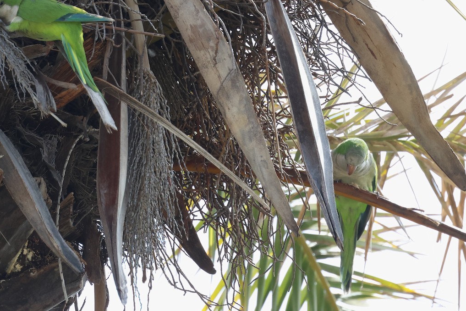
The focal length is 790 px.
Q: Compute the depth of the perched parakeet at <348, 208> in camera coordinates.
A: Around 51.3 inches.
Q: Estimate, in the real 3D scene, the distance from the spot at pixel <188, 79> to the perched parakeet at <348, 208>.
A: About 19.9 inches, straight-line.
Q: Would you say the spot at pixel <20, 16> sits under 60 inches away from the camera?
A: yep
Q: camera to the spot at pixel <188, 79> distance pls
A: Around 36.2 inches.
